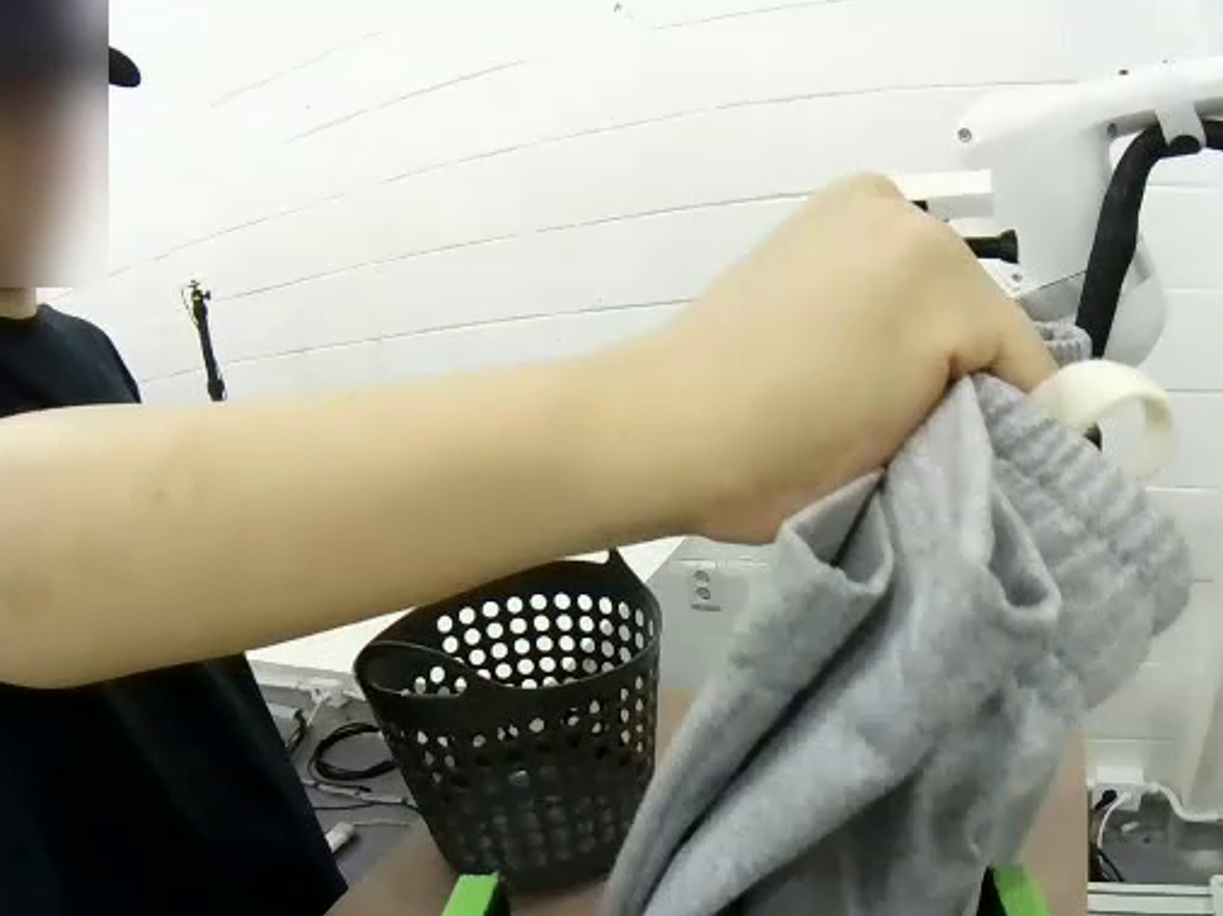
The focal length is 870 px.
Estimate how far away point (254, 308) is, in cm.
220.1
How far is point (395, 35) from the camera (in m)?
1.736
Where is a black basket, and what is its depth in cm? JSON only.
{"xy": [511, 692], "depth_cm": 57.1}
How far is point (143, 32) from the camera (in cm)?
196.4
